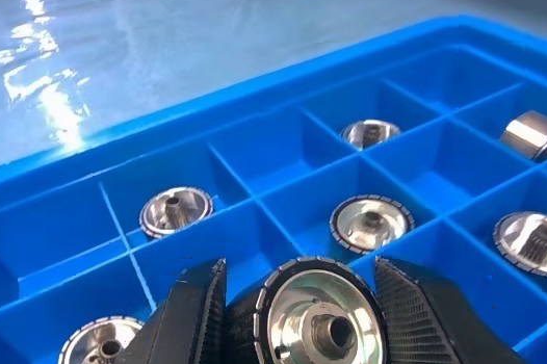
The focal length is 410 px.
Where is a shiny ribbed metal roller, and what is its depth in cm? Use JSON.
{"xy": [308, 363], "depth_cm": 7.6}
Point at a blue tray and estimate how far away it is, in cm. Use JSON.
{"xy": [45, 225], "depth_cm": 17.8}
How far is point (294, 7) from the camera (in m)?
0.428
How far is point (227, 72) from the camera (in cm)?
33.4
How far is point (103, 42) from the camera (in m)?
0.403
